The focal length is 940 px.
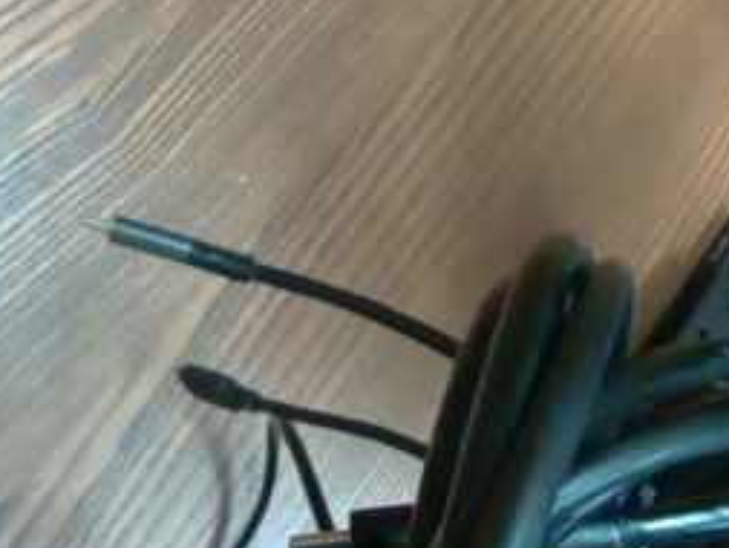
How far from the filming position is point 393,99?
46.1 centimetres

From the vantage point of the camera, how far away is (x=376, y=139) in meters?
0.455

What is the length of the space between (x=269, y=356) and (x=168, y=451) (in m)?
0.060

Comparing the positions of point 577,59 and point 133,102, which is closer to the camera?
point 133,102

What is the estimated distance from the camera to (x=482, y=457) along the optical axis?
8.3cm

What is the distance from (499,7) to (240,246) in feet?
0.636

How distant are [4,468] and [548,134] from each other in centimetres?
31.3

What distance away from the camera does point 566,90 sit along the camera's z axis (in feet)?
1.677

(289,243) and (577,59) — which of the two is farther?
(577,59)

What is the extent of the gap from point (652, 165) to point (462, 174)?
13.4cm

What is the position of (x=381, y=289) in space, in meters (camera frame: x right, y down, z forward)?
(0.009, 0.008, 0.454)

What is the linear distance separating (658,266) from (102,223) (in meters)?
0.315

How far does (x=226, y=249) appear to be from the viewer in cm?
41.9

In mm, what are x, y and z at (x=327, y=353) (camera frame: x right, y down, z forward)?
(-17, 37, 439)

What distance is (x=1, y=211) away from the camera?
37.7 centimetres

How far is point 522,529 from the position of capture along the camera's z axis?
7.9 cm

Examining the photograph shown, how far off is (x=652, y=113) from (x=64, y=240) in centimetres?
33.8

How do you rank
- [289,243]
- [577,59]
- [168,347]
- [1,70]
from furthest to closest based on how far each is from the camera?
[577,59]
[289,243]
[168,347]
[1,70]

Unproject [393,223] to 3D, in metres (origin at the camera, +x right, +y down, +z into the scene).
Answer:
(0.015, -0.025, 0.458)

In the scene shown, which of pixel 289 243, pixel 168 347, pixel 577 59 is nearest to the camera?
pixel 168 347

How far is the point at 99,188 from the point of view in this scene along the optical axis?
1.296 feet

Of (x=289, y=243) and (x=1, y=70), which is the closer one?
(x=1, y=70)

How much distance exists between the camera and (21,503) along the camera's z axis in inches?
14.81
